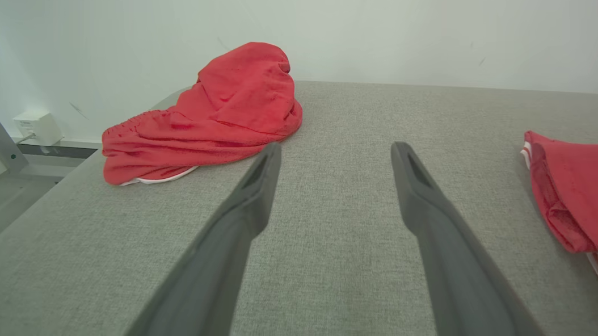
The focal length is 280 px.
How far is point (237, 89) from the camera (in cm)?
30.1
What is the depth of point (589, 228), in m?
0.185
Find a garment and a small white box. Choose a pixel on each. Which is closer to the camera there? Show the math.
Garment: pixel (238, 112), depth ~ 28.1 cm
Small white box: pixel (33, 122), depth ~ 73.1 cm
Comparison: 28.1 < 73.1
Closer to the camera: garment
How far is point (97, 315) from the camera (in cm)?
17.0
